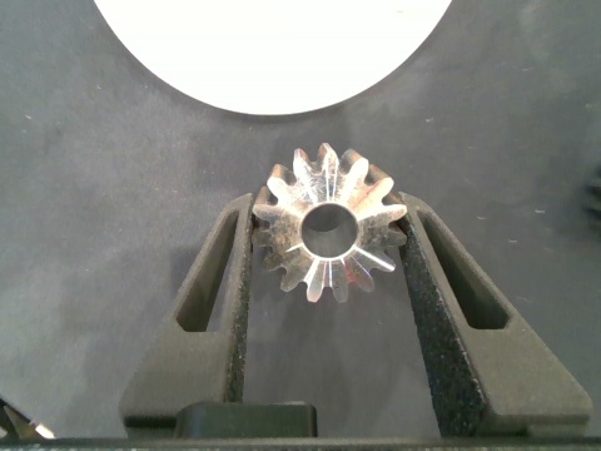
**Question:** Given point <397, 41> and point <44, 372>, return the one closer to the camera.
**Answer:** Point <397, 41>

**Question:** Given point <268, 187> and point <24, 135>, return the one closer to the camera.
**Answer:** Point <268, 187>

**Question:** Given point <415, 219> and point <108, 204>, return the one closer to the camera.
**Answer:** Point <415, 219>

